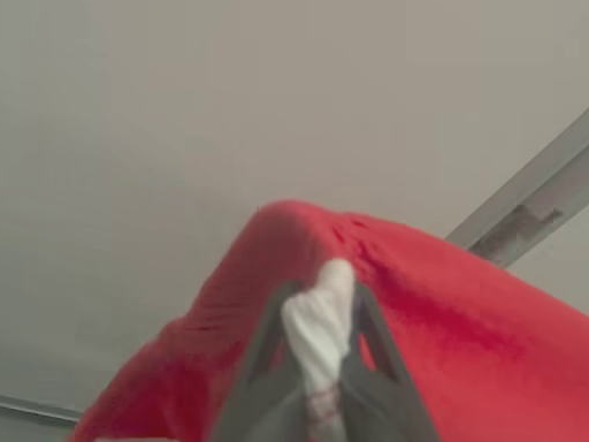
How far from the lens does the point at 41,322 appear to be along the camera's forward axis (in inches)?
17.16

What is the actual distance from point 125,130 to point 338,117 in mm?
121

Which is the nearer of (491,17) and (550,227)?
(491,17)

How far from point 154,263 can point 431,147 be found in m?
0.206

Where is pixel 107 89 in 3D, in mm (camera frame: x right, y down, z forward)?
(-97, -69, 307)

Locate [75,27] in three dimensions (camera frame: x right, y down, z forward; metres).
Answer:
(-0.104, -0.093, 0.281)

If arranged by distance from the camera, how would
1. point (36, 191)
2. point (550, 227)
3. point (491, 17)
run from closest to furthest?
point (491, 17)
point (36, 191)
point (550, 227)

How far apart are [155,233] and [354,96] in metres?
0.161

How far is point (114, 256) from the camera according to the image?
394mm

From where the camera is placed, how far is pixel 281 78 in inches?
12.37

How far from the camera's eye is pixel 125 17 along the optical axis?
28.1 centimetres

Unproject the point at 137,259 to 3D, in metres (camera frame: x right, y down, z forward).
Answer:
(-0.109, 0.027, 0.400)

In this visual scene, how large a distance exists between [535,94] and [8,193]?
32.4cm

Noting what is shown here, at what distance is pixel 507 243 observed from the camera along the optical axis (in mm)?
440

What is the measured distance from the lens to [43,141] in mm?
323

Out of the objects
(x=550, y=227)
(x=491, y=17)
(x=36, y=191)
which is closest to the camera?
(x=491, y=17)

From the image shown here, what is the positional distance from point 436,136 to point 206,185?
14.8 centimetres

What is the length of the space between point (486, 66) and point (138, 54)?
0.625 ft

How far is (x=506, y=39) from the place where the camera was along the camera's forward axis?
0.313m

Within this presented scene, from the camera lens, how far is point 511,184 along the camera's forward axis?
0.397m

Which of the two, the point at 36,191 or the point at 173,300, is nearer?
the point at 36,191

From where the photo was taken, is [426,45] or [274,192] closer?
[426,45]

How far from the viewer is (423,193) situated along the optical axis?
393 mm
